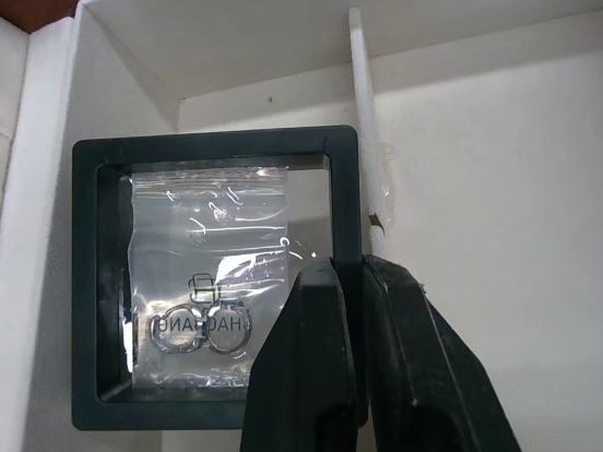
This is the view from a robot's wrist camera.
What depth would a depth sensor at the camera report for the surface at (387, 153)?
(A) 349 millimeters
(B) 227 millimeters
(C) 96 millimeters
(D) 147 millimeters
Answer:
(D) 147 millimeters
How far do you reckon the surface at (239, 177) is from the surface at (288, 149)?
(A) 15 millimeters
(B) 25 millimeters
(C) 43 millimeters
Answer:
(A) 15 millimeters
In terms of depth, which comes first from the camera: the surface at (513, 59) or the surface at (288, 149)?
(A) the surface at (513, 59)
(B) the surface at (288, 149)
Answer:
(B) the surface at (288, 149)
